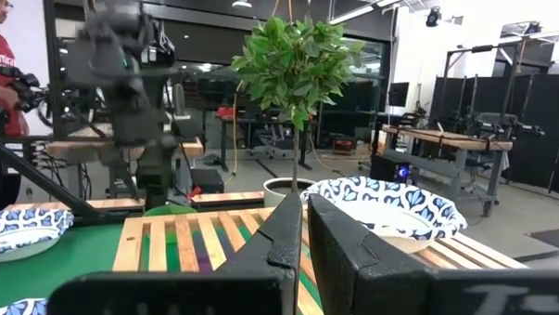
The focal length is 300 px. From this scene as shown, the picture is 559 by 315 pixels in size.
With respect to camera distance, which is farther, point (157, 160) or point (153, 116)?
point (157, 160)

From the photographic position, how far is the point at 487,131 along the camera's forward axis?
11.152 ft

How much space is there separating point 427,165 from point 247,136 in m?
3.25

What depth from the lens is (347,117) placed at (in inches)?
242.69

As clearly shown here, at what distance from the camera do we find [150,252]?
29.1 centimetres

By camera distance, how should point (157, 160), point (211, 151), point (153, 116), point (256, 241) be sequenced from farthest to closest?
1. point (211, 151)
2. point (157, 160)
3. point (153, 116)
4. point (256, 241)

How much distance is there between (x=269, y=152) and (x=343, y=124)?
161.8cm

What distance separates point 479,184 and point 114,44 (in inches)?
170.45

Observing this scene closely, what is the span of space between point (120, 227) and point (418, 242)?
65.7cm

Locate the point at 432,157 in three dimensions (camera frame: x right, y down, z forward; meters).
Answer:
(1.924, 0.000, 3.787)

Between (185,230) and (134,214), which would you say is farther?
(134,214)

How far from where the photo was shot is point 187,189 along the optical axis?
2.788 ft

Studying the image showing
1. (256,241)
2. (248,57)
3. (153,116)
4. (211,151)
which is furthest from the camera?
(211,151)

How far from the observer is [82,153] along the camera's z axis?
1.397 ft

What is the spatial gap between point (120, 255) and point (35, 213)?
0.55m

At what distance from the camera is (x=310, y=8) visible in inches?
200.92

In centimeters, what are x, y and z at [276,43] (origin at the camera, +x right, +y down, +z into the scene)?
(-0.5, -19.5, 52.1)

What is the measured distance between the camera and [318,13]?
5.16 metres

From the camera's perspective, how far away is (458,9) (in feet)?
16.07

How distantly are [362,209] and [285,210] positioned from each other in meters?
0.35

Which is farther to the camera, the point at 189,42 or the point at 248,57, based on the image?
the point at 189,42

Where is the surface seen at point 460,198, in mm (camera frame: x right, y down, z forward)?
(2104, 475, 3489)

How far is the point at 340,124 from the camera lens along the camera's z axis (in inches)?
244.33
